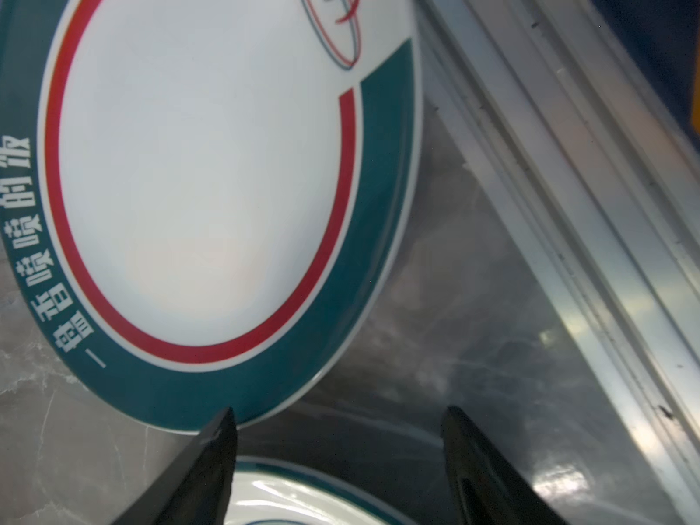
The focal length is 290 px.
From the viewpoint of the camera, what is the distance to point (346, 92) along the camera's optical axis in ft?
0.289

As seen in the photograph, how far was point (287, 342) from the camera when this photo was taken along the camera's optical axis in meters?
0.102

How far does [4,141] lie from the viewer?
0.425 feet

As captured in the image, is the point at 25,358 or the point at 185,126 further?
the point at 25,358

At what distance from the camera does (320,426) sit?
0.118 m

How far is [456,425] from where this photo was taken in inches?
3.35

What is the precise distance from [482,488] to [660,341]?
0.208 ft

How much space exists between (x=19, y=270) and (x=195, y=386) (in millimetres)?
107

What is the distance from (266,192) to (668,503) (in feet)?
0.485

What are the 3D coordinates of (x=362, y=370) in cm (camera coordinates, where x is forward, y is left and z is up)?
(11.0, -0.4, -3.7)

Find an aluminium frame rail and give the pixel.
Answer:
(610, 228)

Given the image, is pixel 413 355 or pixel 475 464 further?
pixel 413 355

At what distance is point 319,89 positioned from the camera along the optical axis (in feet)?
0.304

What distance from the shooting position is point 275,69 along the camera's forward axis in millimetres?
98

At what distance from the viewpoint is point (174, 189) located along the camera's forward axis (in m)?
0.122

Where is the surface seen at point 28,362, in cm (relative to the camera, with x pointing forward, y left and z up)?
(18.4, 20.9, -6.1)

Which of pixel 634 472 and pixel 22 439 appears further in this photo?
pixel 22 439

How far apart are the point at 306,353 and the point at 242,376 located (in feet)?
0.103
